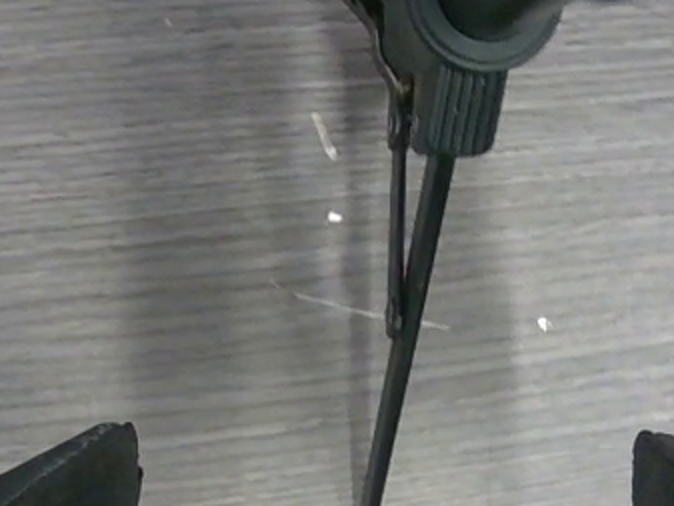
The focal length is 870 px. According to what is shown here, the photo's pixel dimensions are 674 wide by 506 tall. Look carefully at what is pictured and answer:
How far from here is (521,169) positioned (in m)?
0.200

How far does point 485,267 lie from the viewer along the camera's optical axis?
0.660ft

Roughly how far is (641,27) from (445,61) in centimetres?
9.6

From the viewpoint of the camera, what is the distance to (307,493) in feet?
0.666

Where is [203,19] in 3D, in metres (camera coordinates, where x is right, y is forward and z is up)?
(-0.028, 0.191, 0.049)

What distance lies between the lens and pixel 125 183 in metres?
0.193

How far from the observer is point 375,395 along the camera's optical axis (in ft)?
0.663

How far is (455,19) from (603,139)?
0.092 meters

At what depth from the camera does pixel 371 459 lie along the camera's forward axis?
20.1 centimetres

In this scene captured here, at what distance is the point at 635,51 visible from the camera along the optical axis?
19.9 cm

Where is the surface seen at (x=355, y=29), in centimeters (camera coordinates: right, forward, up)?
(0.4, 19.5, 4.8)

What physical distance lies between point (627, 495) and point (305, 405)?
0.280 ft

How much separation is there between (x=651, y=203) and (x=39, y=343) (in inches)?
5.68

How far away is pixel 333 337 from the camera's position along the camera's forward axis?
200mm

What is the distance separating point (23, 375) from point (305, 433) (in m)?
0.064

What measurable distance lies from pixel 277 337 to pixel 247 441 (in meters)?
0.026

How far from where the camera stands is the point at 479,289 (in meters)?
0.201

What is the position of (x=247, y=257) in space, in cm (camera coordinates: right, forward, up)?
(-2.0, 19.7, -0.1)
